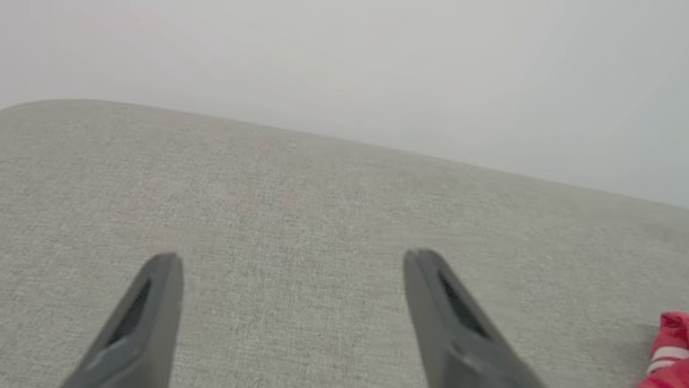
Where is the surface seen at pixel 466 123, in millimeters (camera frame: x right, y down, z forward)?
(142, -85, 670)

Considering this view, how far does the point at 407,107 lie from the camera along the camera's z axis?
660 millimetres

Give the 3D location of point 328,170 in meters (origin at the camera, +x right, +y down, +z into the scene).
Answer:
(-0.013, -0.018, 0.428)

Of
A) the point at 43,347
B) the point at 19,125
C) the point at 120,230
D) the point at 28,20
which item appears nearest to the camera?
the point at 43,347

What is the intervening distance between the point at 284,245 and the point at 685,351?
215mm

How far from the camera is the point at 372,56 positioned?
2.067ft

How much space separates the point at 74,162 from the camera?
1.253 feet

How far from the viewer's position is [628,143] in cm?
68.9

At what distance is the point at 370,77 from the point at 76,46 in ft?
1.13

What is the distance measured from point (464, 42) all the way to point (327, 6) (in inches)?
6.16

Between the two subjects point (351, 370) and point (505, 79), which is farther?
point (505, 79)

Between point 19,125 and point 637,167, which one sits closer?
point 19,125

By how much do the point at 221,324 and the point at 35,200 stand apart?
0.16 m

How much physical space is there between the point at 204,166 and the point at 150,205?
6.8 centimetres

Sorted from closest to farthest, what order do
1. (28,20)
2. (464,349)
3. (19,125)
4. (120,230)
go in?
(464,349)
(120,230)
(19,125)
(28,20)

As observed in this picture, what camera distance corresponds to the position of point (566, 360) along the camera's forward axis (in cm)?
29.1

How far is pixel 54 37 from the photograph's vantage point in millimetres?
614

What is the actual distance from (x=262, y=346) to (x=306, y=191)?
15.1 centimetres

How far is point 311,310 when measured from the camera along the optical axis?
285 mm

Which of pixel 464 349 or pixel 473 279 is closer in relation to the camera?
pixel 464 349

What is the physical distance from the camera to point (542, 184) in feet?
1.59

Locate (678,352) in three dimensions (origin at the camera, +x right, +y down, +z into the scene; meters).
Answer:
(0.166, 0.079, 0.290)

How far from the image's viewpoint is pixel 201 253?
1.017 feet
